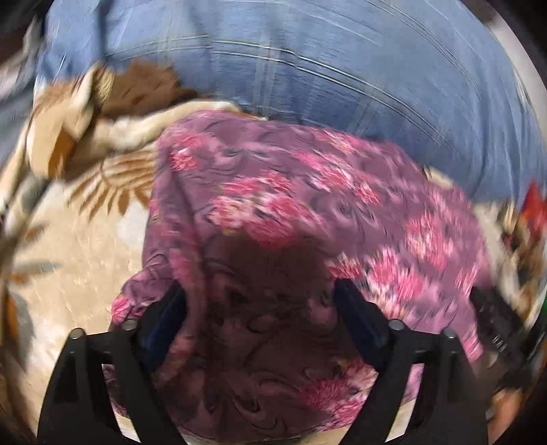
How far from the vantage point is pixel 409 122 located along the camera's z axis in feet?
0.76

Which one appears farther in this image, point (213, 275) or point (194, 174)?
point (194, 174)

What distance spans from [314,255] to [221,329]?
0.204 feet

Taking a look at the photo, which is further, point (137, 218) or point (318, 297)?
point (137, 218)

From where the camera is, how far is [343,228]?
0.12m

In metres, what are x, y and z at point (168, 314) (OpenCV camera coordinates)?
(-0.039, 0.036, 0.073)

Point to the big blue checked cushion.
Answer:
(308, 62)

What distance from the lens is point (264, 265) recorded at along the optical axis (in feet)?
0.35

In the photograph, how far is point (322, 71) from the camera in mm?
202

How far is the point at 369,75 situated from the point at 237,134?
0.666 ft

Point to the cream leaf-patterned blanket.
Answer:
(68, 274)

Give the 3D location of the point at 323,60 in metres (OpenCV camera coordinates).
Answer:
(0.071, -0.201, 0.193)

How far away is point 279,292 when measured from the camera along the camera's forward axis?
0.332 feet

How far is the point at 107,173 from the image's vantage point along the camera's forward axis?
15.0 cm

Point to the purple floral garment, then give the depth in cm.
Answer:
(274, 212), 12.0 cm

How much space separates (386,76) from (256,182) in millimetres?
248

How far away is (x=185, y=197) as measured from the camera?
12.0cm

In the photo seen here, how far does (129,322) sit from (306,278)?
0.09m

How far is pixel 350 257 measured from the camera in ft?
0.37
